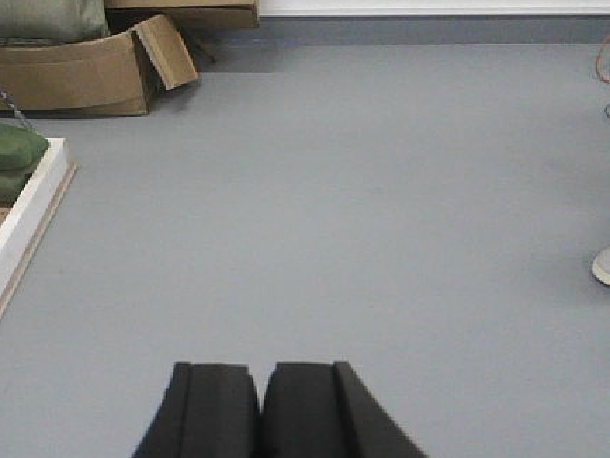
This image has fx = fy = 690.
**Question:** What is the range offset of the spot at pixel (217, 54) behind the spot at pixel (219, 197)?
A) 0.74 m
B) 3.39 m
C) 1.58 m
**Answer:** A

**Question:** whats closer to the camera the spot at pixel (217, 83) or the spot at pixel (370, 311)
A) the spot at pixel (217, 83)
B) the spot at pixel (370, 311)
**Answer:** B

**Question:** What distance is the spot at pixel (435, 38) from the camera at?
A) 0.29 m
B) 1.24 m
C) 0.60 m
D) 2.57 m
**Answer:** D

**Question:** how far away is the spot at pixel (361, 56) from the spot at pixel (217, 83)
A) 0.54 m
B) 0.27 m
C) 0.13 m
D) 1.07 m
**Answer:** A

